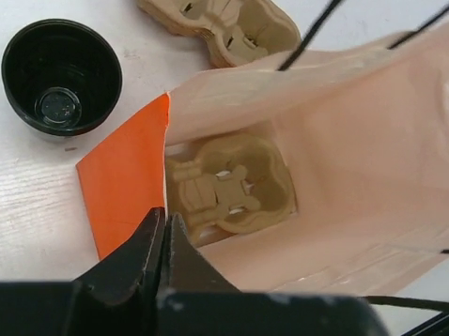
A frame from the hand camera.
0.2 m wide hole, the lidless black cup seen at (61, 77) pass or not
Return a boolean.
True
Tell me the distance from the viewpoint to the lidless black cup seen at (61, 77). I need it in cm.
35.4 cm.
